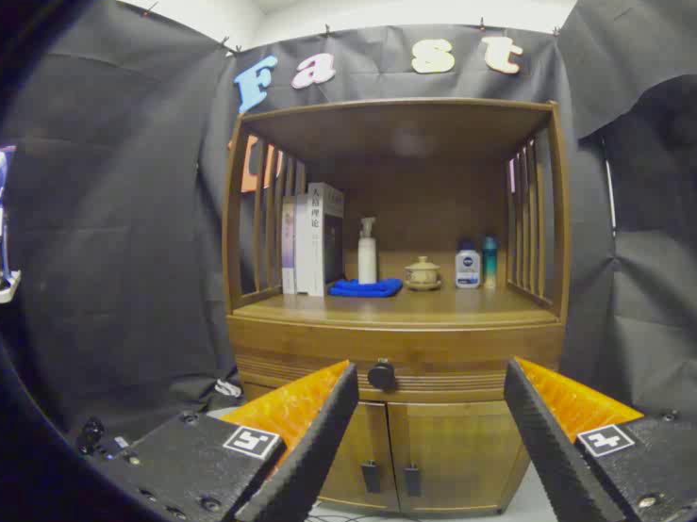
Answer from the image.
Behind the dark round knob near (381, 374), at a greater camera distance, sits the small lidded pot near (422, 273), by 0.270 meters.
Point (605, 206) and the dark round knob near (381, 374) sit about 0.976 meters from each other.
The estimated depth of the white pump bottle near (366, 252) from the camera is 0.742 meters.
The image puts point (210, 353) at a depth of 1.346 meters.
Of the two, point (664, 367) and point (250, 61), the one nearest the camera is point (664, 367).
